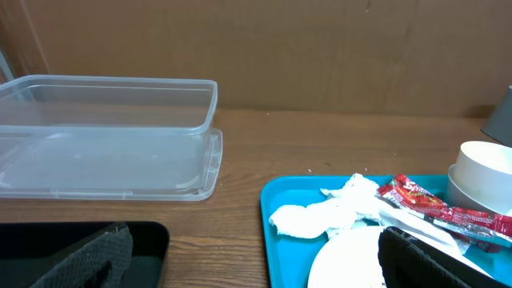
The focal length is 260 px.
A crop window starts centred on the image; to bring it closer to the red printed snack wrapper located at (482, 227), should it slide right or left?
right
From which side should air be blown at the red printed snack wrapper located at (482, 227) to move it toward the photo's middle, right or left?
right
